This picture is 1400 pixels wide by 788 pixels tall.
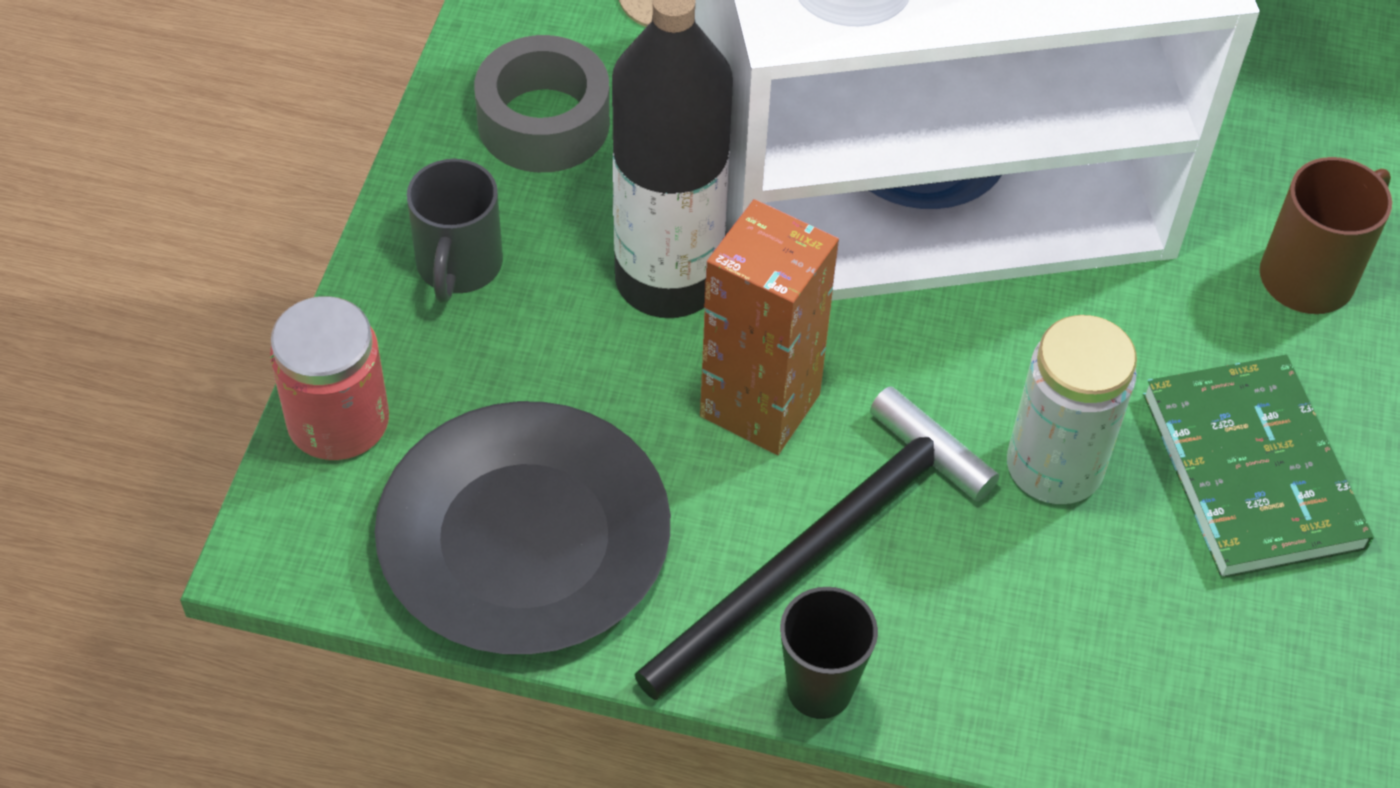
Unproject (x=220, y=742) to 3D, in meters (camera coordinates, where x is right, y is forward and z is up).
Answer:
(-0.535, 2.385, -0.389)

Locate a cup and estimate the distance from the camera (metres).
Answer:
[826,643], 1.523 metres

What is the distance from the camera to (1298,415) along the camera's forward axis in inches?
65.11

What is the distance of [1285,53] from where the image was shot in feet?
6.233

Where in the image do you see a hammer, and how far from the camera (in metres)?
(825, 535), 1.577 metres

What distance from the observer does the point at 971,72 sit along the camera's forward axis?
167.5 cm

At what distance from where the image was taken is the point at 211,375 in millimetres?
2667

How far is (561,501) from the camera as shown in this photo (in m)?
1.612

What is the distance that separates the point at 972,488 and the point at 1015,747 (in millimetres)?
205

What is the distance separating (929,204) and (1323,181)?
0.315 meters

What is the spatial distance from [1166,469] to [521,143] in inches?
23.10

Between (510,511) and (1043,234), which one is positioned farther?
(1043,234)

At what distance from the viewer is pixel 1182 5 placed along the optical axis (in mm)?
1533

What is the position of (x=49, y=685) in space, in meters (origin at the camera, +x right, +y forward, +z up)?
(-0.736, 2.420, -0.330)

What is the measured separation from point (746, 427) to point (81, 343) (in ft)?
4.375

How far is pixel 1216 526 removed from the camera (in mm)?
1595

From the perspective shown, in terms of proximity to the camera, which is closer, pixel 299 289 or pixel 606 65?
pixel 606 65

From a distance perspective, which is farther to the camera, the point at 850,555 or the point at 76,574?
the point at 76,574

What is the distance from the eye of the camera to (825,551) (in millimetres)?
1577
